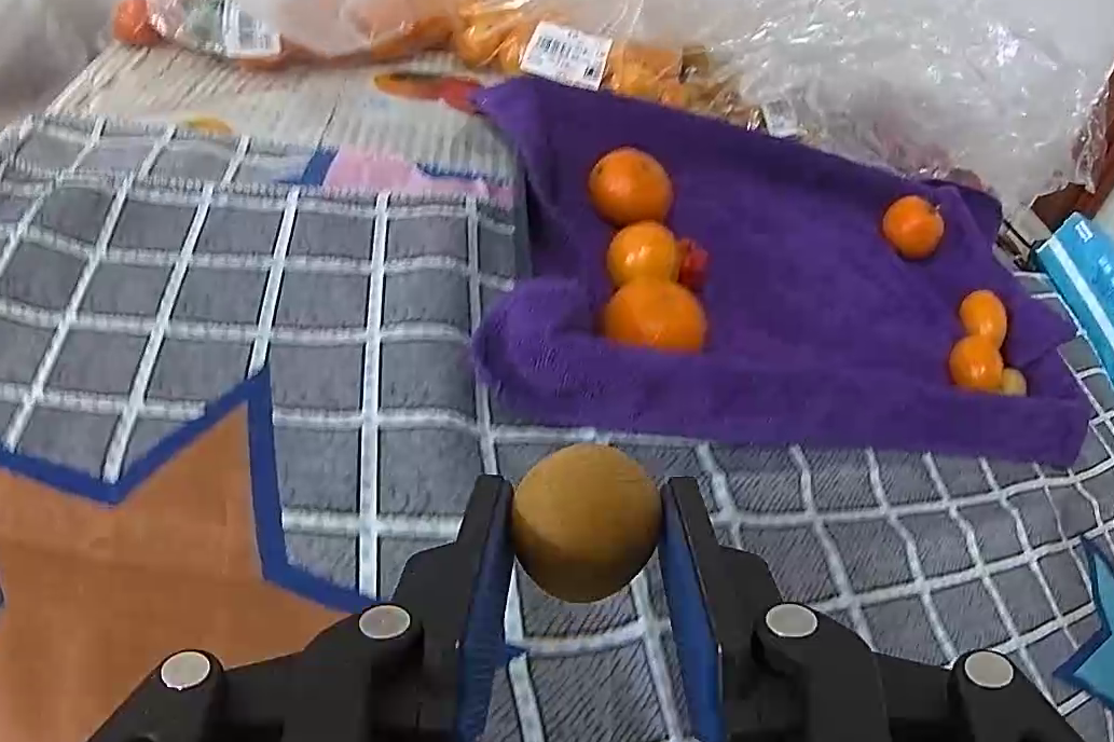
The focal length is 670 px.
Q1. The dull yellow fruit near (x=586, y=514) width? A rough figure will do.
A1. 27 millimetres

Q2. Compute the depth of the dull yellow fruit near (x=586, y=514) in camera coordinates. A rough figure will do.
A2. 107 millimetres

Q3. how far between the dull yellow fruit near (x=586, y=514) and the purple towel near (x=831, y=334)
A rough figure will do.
A3. 248 millimetres

